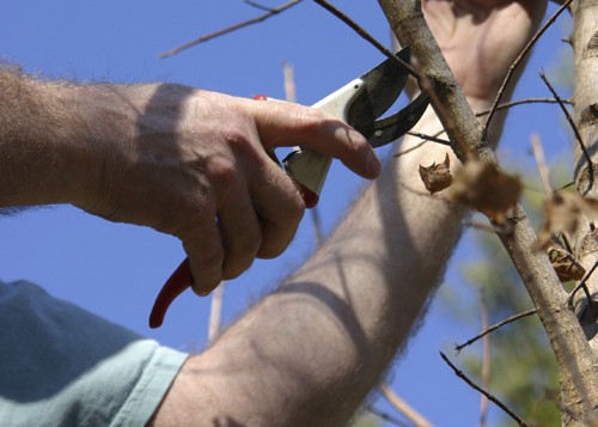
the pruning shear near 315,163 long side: 20.5 cm
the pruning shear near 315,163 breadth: 5.5 cm
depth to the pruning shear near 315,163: 87.6 cm
